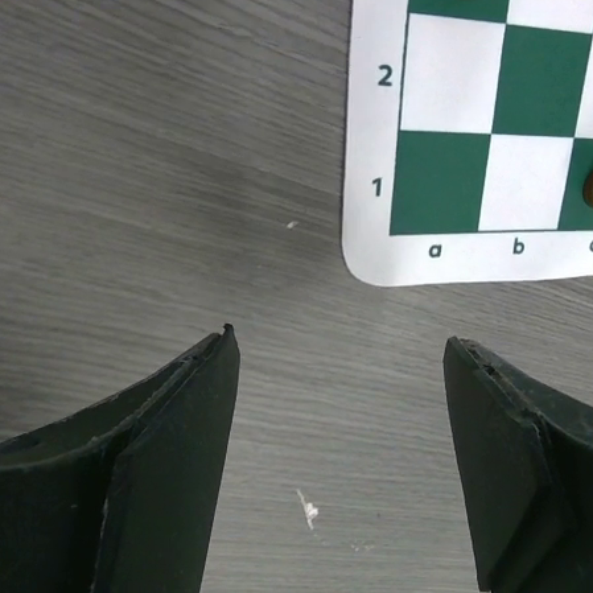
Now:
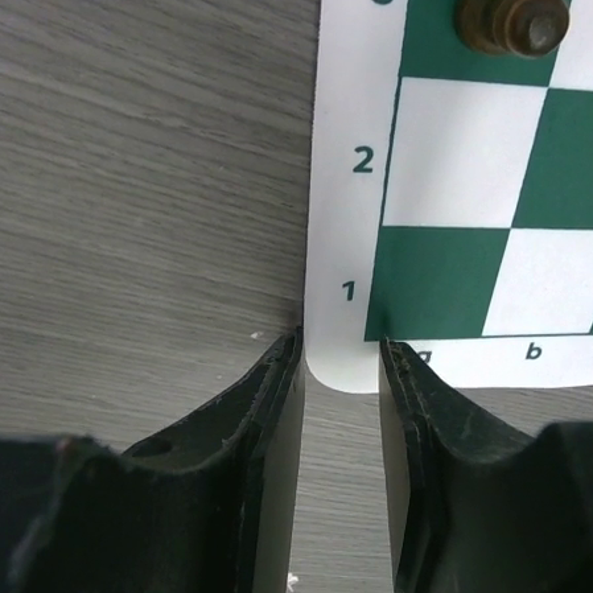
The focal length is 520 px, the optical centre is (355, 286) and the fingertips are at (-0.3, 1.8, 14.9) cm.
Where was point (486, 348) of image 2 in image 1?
[482, 242]
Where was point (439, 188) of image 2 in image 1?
[439, 101]
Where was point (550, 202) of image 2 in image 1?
[517, 114]
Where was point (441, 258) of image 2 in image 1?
[444, 159]
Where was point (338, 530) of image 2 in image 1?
[355, 446]
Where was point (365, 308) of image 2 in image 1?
[389, 203]
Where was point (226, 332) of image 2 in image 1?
[268, 220]
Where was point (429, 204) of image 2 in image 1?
[433, 113]
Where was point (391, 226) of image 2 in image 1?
[406, 130]
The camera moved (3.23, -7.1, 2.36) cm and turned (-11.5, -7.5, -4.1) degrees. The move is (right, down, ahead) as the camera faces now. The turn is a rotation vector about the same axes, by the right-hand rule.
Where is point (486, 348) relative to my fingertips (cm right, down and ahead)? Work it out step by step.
Same point in image 1: (482, 242)
Lens distortion: small
Without the rotation = (482, 242) rotated by (11.5, 7.5, 4.1) degrees = (571, 142)
Parallax in y = 142 - 348 = -206 px
Pixels from centre = 142 - 286 = -144 px
Depth = (focal length · move down - pixels from centre · move ahead) / parallax = (520 · (-7.1) - (-144) · 2.36) / (-206) = (-3692 - (-339.84)) / (-206) = -3352.16 / (-206) = 16.3 cm
Right of the camera = (x - centre x) · depth / focal length = (486 - 355) · 16.3 / 520 = 4.1 cm
Down from the camera = (y - centre y) · depth / focal length = (348 - 286) · 16.3 / 520 = 1.9 cm
Offset = (right, down, depth) - fingertips = (4.1, 1.9, 16.3) - (-0.3, 1.8, 14.9) = (4.4, 0.1, 1.4) cm
Between the fingers? maybe
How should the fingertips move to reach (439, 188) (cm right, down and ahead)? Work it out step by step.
Same point in image 1: (439, 101)
Lens distortion: small
Without the rotation = (439, 101) rotated by (11.5, 7.5, 4.1) degrees = (542, -26)
Parallax in y = -26 - 188 = -214 px
Pixels from centre = -26 - 286 = -312 px
Depth = (focal length · move down - pixels from centre · move ahead) / parallax = (520 · (-7.1) - (-312) · 2.36) / (-214) = (-3692 - (-736.32)) / (-214) = -2955.68 / (-214) = 13.8 cm
Right of the camera = (x - centre x) · depth / focal length = (439 - 355) · 13.8 / 520 = 2.2 cm
Down from the camera = (y - centre y) · depth / focal length = (188 - 286) · 13.8 / 520 = -2.6 cm
Offset = (right, down, depth) - fingertips = (2.2, -2.6, 13.8) - (-0.3, 1.8, 14.9) = (2.5, -4.4, -1.1) cm
Between the fingers? no
